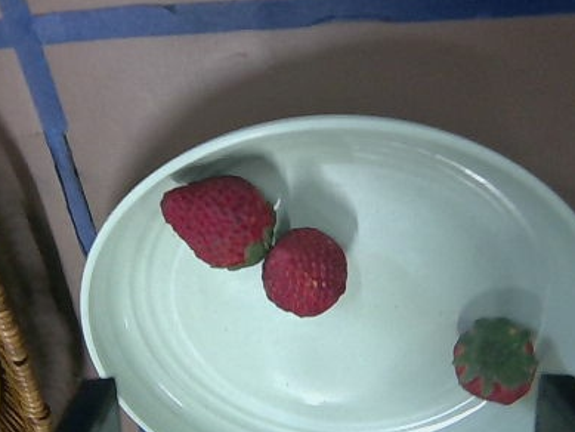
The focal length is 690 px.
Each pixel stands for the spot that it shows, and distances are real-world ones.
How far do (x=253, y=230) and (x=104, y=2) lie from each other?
85mm

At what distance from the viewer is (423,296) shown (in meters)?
0.266

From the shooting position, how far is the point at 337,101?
22.5 centimetres

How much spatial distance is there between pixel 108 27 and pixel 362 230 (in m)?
0.110

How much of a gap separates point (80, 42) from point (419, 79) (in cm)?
10.8

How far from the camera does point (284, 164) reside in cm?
23.0

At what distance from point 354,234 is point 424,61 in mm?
68

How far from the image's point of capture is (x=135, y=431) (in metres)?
0.343

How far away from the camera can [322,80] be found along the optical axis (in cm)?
22.1

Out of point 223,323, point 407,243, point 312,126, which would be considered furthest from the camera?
point 223,323

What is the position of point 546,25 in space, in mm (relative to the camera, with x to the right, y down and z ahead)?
(76, -56, 205)

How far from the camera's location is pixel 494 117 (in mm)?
223

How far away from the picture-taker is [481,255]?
0.250m

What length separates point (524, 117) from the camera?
0.223 m

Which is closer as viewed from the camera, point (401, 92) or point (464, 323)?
point (401, 92)

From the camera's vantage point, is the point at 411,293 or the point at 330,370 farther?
the point at 330,370

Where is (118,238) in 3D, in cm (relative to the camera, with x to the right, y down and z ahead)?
(-5.9, 0.8, 24.3)

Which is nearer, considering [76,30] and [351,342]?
[76,30]

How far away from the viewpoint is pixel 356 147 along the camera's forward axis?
22.0 centimetres

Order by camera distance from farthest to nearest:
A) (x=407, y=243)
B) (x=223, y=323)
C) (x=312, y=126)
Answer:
1. (x=223, y=323)
2. (x=407, y=243)
3. (x=312, y=126)

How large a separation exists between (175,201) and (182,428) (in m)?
0.124

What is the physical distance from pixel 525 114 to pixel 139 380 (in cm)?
18.3

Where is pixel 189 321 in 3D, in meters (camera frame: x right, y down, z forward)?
(-0.040, 0.043, 0.281)
